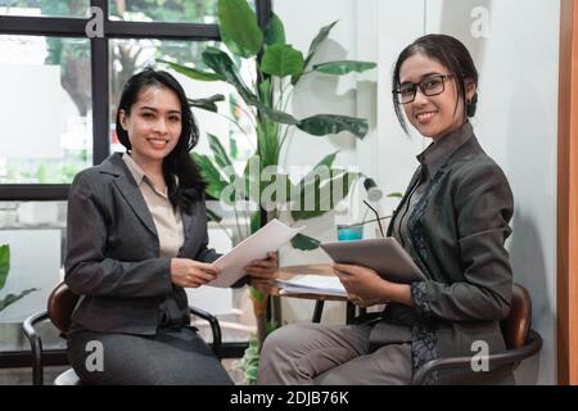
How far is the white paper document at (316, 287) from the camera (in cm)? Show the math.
Edge pixels: (277, 282), (343, 286)
True span ≈ 22.7 cm
Apparent span = √((343 - 277)² + (286 - 282)²) = 66 px
Focal length ≈ 610 px
Distance = focal length × true span / apparent span = 610 × 22.7 / 66 = 209.8 cm
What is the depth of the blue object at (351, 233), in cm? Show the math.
Edge pixels: (337, 233), (363, 232)
True span ≈ 12.9 cm
Apparent span = √((363 - 337)² + (233 - 232)²) = 26 px
Distance = focal length × true span / apparent span = 610 × 12.9 / 26 = 302.7 cm
